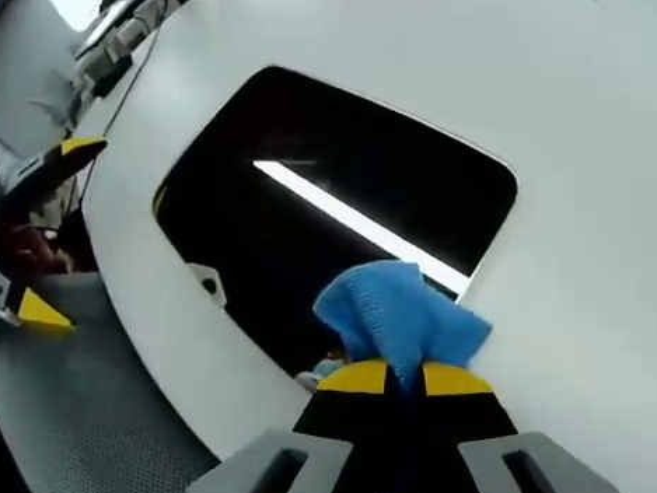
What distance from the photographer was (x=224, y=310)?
0.546ft

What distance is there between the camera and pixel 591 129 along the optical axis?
0.405 ft

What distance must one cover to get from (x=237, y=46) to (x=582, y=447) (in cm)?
43.9

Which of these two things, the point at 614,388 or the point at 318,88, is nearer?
the point at 614,388

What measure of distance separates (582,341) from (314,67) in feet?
0.85

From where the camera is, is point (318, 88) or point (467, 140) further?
point (318, 88)

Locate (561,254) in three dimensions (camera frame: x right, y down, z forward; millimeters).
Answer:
(117, 6, 117)

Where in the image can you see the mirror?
[331, 216]

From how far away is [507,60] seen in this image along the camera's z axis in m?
0.16

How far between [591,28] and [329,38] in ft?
0.87

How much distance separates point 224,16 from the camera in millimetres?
315

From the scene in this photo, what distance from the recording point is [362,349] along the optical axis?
0.375 ft

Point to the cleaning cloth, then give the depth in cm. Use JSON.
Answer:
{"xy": [398, 315], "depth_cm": 10.7}

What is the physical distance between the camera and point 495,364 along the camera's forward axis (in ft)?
0.38

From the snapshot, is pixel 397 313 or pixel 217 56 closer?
pixel 397 313

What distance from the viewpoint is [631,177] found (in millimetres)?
107

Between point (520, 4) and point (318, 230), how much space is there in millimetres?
293

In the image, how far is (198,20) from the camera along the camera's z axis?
1.150 feet

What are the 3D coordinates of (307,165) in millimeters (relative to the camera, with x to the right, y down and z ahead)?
(-14, -48, 174)
